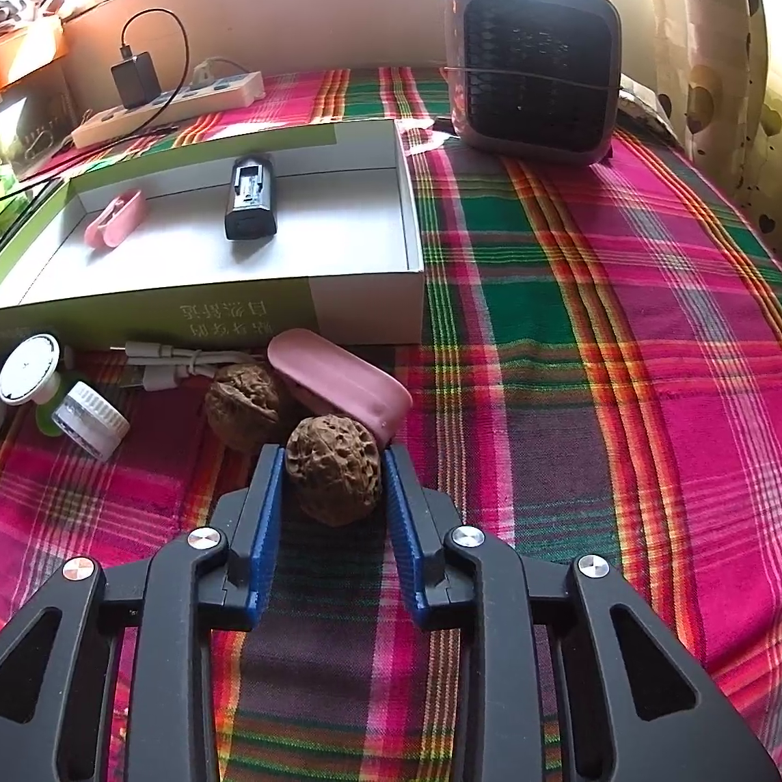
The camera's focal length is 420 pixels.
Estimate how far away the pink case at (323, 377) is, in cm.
13.2
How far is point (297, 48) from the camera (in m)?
0.455
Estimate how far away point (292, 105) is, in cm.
37.2
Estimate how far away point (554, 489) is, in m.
0.114
